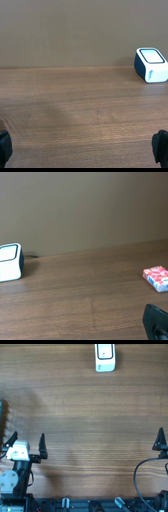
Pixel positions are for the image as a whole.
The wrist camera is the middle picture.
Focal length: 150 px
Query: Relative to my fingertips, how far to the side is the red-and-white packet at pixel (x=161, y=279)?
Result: right 8.6 in
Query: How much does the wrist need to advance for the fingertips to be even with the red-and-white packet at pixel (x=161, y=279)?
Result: 9.4 in
